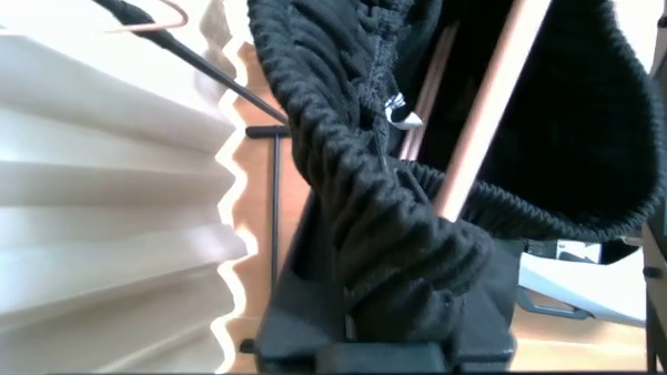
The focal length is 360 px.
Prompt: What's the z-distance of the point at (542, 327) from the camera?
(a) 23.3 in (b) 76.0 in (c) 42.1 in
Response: c

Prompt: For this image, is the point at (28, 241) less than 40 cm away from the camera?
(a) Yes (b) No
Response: b

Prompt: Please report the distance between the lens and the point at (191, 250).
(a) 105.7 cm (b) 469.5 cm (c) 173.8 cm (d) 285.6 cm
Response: a

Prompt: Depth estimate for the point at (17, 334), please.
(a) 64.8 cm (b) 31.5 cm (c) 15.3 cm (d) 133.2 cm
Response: a

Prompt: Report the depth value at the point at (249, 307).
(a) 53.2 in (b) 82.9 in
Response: a

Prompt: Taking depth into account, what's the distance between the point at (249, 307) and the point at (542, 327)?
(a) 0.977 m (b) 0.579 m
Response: a

